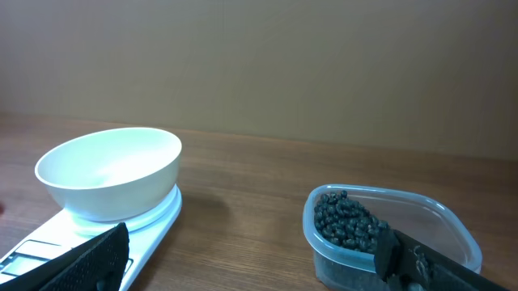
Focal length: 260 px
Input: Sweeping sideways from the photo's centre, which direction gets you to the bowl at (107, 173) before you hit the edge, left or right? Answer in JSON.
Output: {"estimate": "left"}
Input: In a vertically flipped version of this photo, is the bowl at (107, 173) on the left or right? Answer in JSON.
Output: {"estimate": "left"}
